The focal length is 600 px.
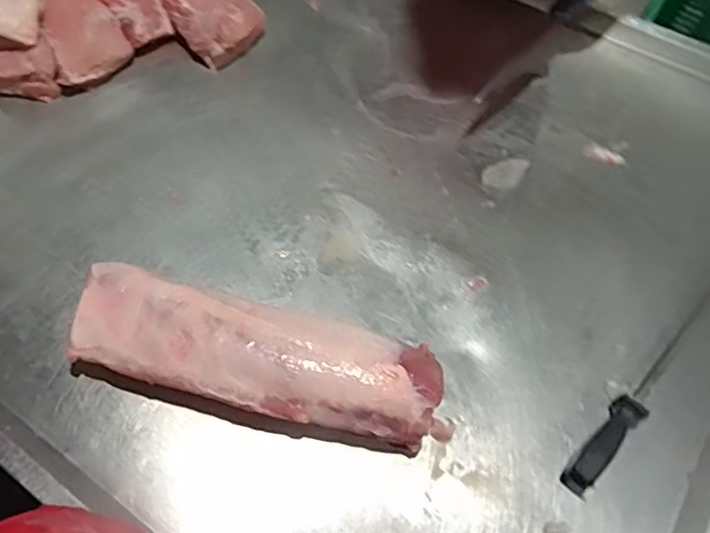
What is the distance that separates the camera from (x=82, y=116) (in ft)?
2.901

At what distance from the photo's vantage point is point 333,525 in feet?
2.232

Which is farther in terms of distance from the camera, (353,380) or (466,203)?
(466,203)

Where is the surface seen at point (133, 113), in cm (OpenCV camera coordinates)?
(-35.0, -24.2, 89.4)

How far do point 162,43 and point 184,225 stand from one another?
362 millimetres

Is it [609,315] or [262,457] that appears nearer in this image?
[262,457]

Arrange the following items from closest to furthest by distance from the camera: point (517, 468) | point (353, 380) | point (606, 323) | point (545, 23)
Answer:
1. point (353, 380)
2. point (517, 468)
3. point (606, 323)
4. point (545, 23)

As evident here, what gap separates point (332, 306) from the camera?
31.74 inches

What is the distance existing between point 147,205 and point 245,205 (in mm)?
142

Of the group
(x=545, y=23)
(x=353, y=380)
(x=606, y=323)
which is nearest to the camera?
(x=353, y=380)

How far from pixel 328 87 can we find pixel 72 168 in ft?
1.396

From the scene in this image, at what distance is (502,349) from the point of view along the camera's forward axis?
80.4 centimetres

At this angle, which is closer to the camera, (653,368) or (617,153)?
(653,368)

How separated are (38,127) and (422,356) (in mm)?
675

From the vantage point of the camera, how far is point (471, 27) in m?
1.031

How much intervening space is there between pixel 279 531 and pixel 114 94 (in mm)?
692

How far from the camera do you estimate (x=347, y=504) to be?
69.2cm

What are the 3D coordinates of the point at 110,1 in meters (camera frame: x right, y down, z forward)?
(-0.406, -0.439, 0.926)

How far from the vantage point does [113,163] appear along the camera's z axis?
0.854 metres

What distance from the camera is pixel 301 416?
0.670m

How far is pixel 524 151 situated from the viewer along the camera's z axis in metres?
0.974

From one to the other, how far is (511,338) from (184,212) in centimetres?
46.9

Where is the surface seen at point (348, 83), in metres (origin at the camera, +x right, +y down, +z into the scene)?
(-0.017, -0.300, 0.985)
